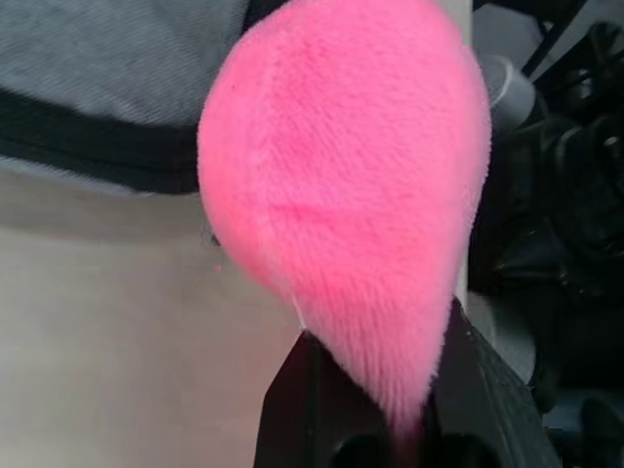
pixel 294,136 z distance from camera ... 61mm
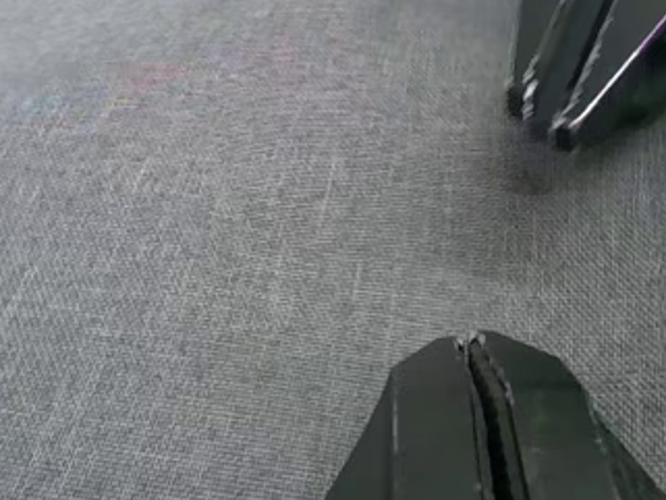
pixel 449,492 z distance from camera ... 64mm
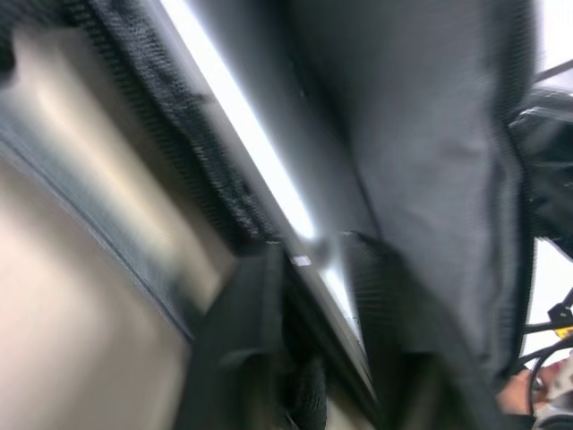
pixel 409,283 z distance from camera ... 73mm
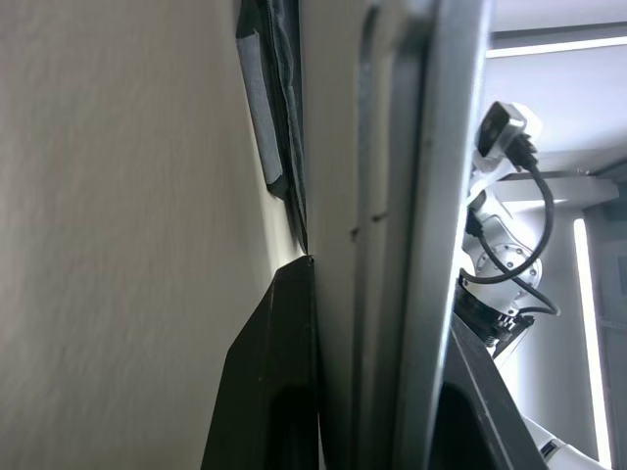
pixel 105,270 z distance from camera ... 75mm
